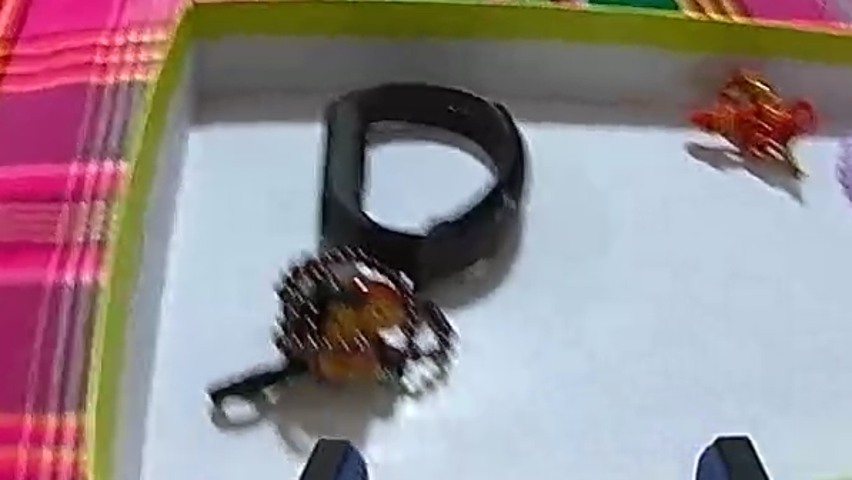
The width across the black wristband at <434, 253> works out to 49mm.
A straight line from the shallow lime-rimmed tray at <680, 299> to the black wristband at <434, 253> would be 66mm long.
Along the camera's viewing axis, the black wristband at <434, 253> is 205mm out.
